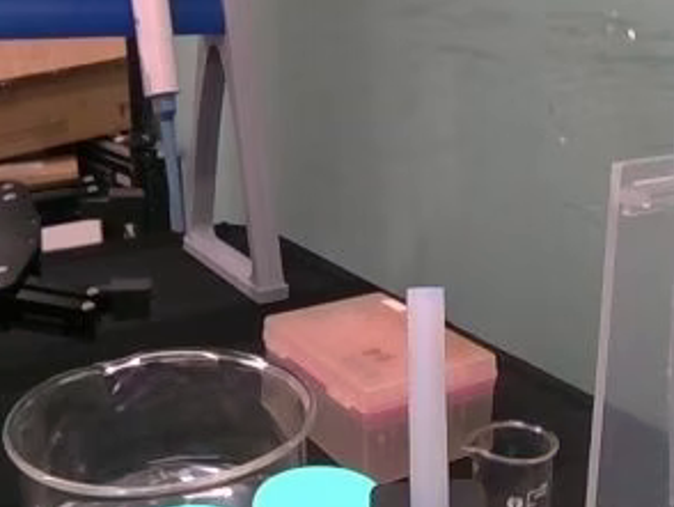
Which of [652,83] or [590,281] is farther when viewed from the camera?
[590,281]

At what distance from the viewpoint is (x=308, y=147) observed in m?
1.41

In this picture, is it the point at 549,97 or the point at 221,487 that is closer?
the point at 221,487

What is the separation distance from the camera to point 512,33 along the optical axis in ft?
3.13

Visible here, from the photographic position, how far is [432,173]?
3.714ft

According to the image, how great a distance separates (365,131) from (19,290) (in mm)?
884

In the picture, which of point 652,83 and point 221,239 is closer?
point 652,83

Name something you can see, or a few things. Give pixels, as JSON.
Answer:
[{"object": "rod", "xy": [429, 453]}]

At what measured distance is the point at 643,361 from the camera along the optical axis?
0.32m

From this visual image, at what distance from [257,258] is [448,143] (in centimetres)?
45.3

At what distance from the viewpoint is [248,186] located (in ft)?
2.30

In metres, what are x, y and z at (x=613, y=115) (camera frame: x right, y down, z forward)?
(0.265, -0.133, 0.850)

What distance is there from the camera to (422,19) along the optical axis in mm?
1087

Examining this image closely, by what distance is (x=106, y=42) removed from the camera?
1.93m

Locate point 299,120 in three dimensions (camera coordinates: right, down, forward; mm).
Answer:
(-59, -211, 1417)

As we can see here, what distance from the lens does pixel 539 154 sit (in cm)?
95.3

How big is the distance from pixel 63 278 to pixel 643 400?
558 millimetres

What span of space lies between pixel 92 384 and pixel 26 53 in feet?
5.57
